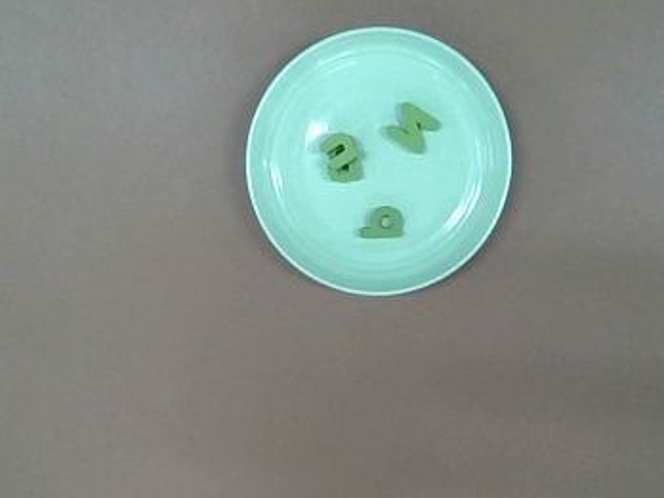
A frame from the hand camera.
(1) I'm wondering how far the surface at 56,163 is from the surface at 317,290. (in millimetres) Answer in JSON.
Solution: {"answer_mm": 235}
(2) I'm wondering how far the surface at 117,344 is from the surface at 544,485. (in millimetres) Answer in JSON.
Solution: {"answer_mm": 381}
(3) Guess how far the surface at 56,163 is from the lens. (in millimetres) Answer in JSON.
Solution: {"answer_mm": 600}
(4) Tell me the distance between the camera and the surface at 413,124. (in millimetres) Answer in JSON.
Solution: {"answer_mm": 572}
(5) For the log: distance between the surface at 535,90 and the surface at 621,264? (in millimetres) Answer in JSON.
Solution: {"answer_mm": 153}
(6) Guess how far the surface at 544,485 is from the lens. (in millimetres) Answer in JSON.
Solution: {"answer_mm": 617}
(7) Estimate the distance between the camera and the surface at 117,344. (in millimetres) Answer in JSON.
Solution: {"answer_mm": 618}
